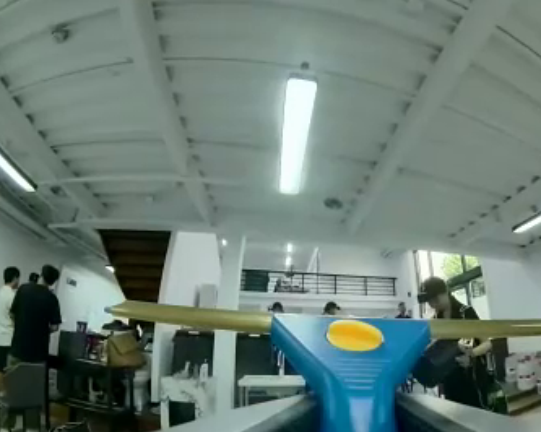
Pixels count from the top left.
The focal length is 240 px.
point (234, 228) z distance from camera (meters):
3.89
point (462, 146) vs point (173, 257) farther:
point (173, 257)
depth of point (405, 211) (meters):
3.45
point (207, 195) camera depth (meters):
3.65
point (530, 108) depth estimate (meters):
1.47
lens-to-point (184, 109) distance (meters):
2.43
